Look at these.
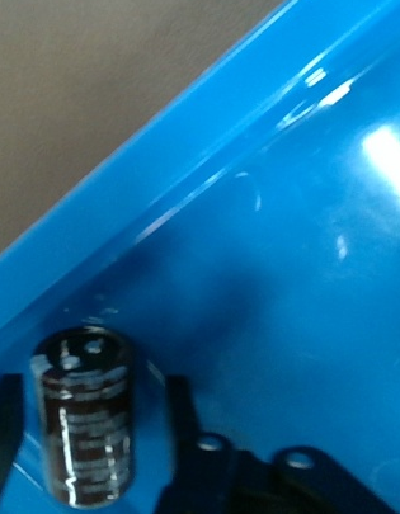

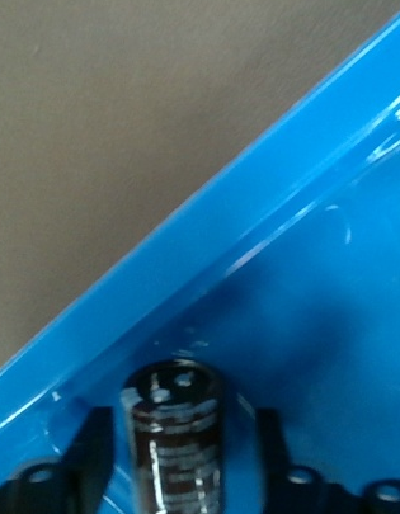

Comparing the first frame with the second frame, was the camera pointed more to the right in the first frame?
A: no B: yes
B
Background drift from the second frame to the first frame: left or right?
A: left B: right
A
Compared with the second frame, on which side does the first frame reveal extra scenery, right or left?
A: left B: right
B
